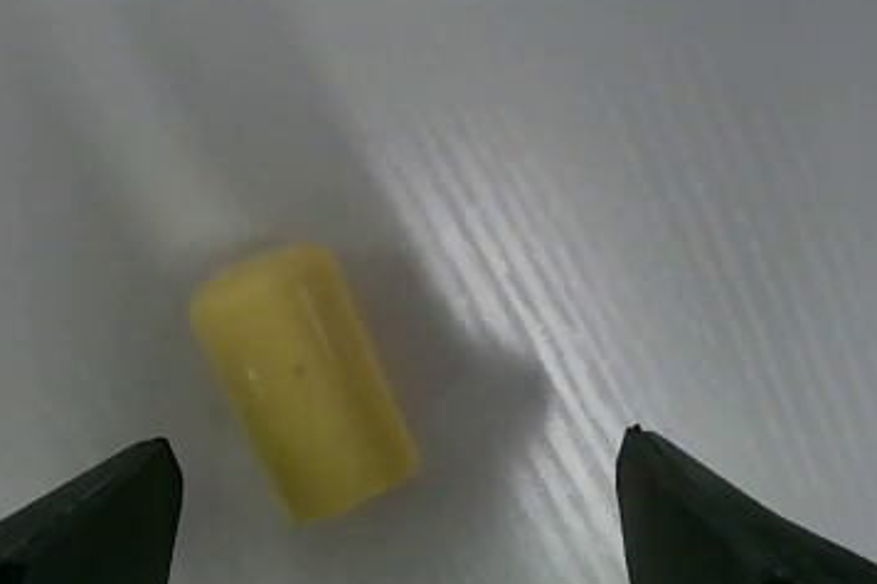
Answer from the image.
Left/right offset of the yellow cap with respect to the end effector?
Just about 1.7 cm left.

